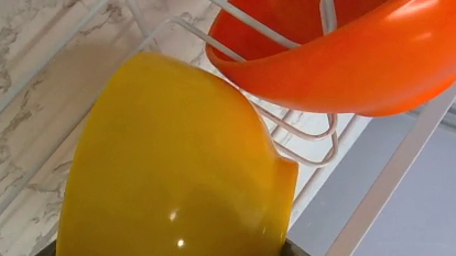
- Determine if the yellow bowl at (181,189) sits right or left of the glossy red-orange bowl at (403,41) in the picture.
Options: left | right
- left
- If the gripper travels 40 millimetres the way it's pointing, do its fingertips pass the point level with the glossy red-orange bowl at (403,41)?
Options: No | Yes
- Yes
- Assuming the yellow bowl at (181,189) stays put, should the glossy red-orange bowl at (403,41) be carried down or up in the picture to reach it?
Options: up | down
- down
